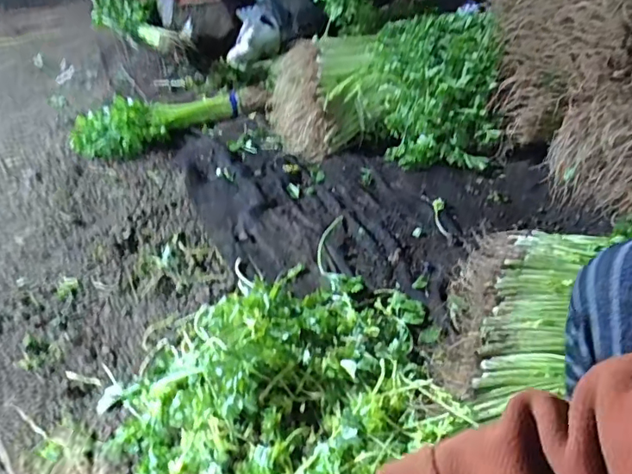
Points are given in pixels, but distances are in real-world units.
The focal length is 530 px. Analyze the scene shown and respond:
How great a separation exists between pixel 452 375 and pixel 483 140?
2.207ft

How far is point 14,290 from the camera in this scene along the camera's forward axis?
107.7cm

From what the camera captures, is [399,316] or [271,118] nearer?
[399,316]

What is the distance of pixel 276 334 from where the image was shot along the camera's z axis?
0.853 m

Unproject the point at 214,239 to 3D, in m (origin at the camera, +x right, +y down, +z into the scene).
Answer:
(-0.217, 0.005, 1.138)

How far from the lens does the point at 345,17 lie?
1.721 meters

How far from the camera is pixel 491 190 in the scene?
1.187 m

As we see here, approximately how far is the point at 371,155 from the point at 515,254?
1.814ft

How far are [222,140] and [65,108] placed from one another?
0.626m

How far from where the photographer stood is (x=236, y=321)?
91.5 centimetres

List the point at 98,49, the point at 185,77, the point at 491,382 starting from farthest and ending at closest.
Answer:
the point at 98,49 > the point at 185,77 > the point at 491,382

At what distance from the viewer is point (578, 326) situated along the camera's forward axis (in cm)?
46.0

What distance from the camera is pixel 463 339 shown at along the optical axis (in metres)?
0.808

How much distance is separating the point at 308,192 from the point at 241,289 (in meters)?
0.314

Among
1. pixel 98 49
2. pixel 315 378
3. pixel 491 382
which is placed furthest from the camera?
pixel 98 49

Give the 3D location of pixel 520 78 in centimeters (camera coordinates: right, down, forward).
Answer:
(47.6, -36.8, 121.9)

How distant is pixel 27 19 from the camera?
2.273 metres

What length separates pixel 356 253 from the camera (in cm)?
107.0

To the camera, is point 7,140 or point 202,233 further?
point 7,140

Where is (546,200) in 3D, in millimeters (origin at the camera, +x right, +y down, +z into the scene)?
(504, -80, 1142)

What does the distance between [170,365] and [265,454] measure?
24.5 centimetres

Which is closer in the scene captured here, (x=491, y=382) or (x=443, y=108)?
(x=491, y=382)

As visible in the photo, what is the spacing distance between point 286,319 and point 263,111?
0.806 m
